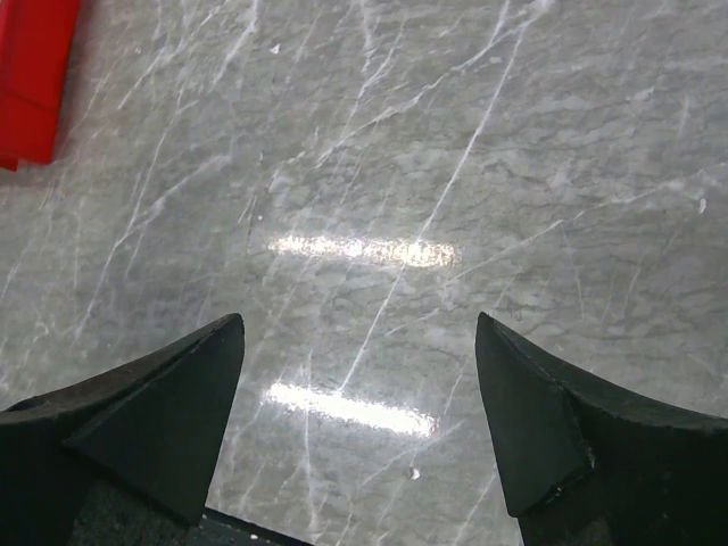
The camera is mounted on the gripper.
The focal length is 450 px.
distance from the point at <154, 203> to the point at <118, 140> (centimeters) = 9.2
distance from the point at <127, 403> to the point at <501, 240> (centimeters) = 28.0
distance from the point at <17, 423> to the point at <80, 472> (centimeters) = 1.3
the point at <80, 472> depth (centimeters) = 6.8
depth of the point at <154, 203> (centimeters) = 44.2
the point at <118, 140>/the point at <17, 423> closer to camera = point at <17, 423>
larger camera distance the point at <250, 43> or the point at <501, 240> = point at <250, 43>
depth reading for the point at <127, 403> (centimeters) = 8.1
